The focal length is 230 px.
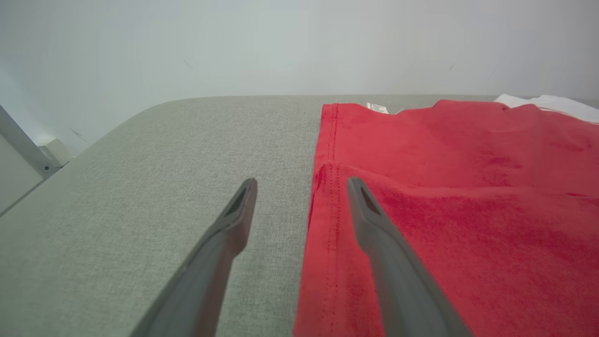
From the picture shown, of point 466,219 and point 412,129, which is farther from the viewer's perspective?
point 412,129

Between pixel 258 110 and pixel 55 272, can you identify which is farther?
pixel 258 110

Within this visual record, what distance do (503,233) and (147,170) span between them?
303mm

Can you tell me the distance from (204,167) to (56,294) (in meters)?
0.138

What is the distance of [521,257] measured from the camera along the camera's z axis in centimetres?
13.3

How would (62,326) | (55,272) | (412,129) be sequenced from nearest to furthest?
(62,326) → (55,272) → (412,129)

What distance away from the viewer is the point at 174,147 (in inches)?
10.12

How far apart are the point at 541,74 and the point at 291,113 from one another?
1.827 ft

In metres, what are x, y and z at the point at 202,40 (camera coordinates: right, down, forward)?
(-0.216, -0.305, 0.490)

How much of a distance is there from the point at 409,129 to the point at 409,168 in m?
0.065

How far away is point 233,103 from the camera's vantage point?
1.135ft

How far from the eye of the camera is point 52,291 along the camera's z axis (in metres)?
0.142

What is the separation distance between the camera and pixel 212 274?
66 mm

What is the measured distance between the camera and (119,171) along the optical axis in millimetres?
233

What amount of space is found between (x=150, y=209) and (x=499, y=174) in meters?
0.288

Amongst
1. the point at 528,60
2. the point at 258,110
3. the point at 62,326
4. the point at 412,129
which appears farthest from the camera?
the point at 528,60

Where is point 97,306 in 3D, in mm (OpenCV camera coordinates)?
(-125, 78, 132)

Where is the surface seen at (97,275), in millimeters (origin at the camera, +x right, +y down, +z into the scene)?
(-138, 65, 147)

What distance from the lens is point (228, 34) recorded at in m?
0.478

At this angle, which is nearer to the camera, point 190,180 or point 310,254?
point 310,254

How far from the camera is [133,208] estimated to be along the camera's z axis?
0.618 feet

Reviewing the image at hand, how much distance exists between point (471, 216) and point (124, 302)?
0.755 ft

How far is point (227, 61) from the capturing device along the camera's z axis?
1.681 ft
